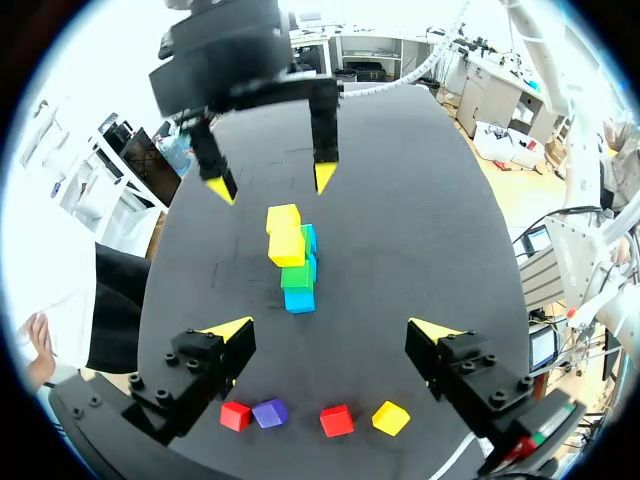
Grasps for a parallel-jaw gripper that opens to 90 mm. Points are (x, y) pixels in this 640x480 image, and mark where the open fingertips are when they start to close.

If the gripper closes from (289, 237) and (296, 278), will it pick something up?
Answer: No

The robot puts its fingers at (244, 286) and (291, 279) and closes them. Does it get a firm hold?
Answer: No

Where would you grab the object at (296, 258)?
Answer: [[269, 263], [317, 255]]

